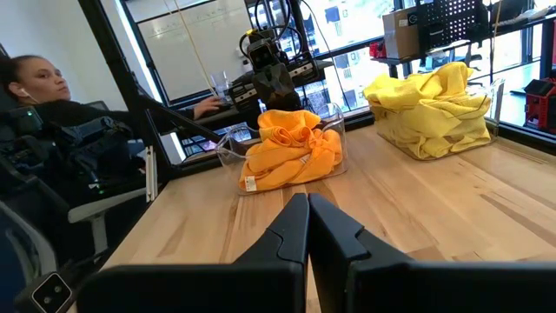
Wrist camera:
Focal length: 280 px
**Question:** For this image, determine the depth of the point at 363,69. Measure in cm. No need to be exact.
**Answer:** 341 cm.

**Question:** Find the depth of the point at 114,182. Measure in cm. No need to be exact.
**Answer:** 84 cm.

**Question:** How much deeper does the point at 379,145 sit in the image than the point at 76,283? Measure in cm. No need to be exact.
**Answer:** 20 cm.

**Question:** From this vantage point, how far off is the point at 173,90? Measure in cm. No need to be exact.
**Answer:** 344 cm.

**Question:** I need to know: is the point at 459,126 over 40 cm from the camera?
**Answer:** Yes.

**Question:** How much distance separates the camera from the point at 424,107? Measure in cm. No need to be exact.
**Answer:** 46 cm.

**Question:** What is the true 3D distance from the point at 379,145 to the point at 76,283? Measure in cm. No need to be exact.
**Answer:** 60 cm.

